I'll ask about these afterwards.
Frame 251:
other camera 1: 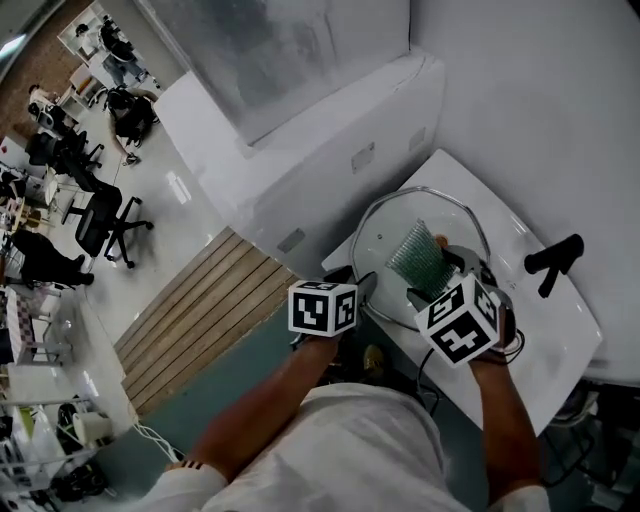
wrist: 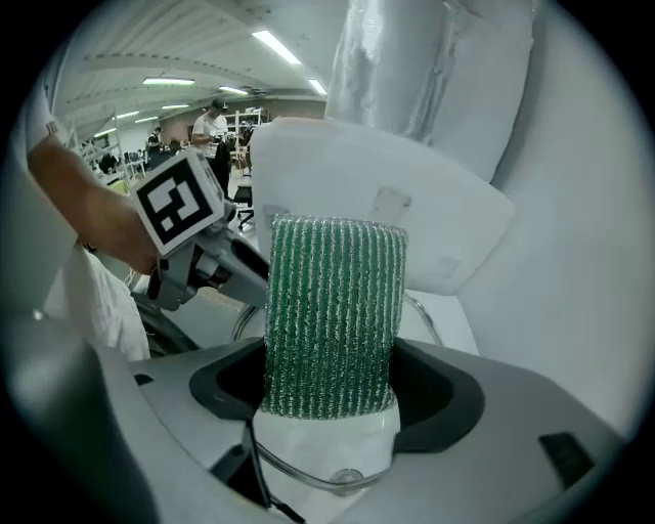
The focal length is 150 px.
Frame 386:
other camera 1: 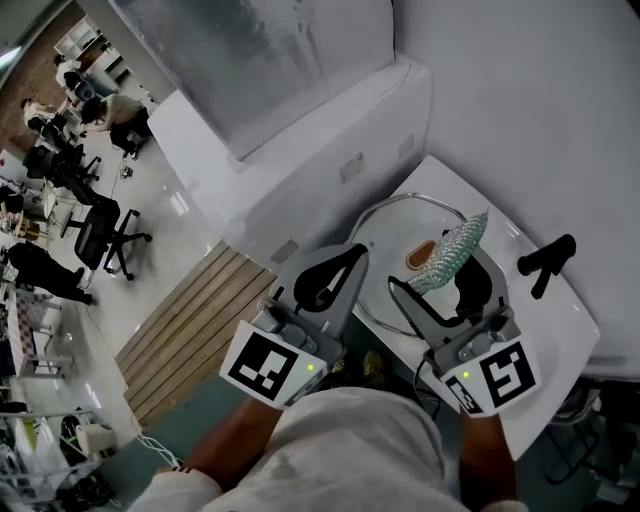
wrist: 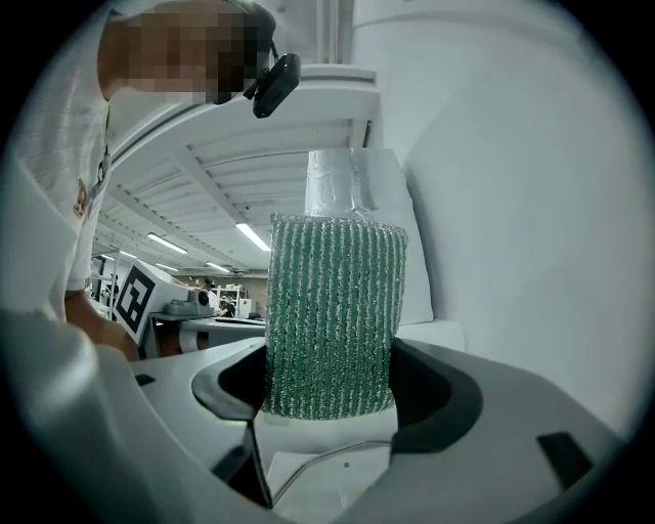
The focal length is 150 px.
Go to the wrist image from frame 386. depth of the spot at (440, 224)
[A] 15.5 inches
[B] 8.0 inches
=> [A] 15.5 inches
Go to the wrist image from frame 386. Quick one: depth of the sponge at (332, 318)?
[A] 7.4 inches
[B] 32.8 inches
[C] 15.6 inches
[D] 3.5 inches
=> [D] 3.5 inches
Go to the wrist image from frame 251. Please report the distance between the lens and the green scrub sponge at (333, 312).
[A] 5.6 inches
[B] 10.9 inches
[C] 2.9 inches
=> [C] 2.9 inches
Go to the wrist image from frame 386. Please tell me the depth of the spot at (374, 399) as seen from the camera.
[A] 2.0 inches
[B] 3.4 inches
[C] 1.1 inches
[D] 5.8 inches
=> [B] 3.4 inches
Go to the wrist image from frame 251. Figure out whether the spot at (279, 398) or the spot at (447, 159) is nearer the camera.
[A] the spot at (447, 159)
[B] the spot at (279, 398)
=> [B] the spot at (279, 398)
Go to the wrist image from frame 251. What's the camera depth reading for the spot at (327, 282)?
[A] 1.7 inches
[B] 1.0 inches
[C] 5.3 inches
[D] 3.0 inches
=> [D] 3.0 inches
